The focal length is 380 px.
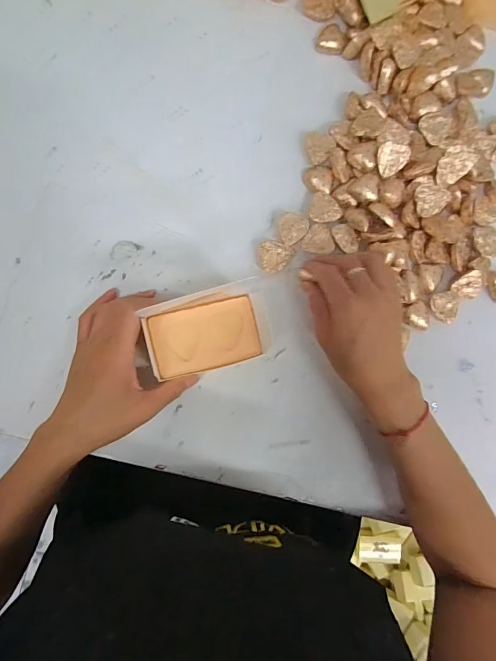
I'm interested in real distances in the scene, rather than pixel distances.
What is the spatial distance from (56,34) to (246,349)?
0.362 meters

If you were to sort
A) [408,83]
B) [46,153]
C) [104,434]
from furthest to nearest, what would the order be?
1. [408,83]
2. [46,153]
3. [104,434]

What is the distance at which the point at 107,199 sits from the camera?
0.370m

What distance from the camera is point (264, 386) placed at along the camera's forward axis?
0.383 m

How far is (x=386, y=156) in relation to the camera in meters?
0.386

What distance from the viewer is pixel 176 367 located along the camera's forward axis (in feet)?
1.122

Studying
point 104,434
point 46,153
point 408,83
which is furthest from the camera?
point 408,83

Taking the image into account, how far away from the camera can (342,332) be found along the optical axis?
12.75 inches

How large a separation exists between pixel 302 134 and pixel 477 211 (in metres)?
0.209

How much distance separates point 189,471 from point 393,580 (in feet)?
2.744

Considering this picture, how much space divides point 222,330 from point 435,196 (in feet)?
0.840

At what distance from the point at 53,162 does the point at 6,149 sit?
0.133 feet

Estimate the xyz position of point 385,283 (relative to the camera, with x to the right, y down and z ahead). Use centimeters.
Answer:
(11.7, -4.0, 32.8)

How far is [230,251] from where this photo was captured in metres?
0.388

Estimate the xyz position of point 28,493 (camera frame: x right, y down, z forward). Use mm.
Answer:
(-173, 128, 302)

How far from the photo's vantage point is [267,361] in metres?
0.383

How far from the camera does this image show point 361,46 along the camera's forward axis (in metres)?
0.395

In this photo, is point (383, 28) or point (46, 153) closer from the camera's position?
point (46, 153)

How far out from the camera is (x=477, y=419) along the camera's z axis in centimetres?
41.1

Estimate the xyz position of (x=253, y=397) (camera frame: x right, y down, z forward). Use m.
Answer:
(0.006, 0.066, 0.381)

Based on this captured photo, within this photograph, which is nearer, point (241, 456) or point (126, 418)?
point (126, 418)

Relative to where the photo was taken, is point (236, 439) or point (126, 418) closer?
point (126, 418)

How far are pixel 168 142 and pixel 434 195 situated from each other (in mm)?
274
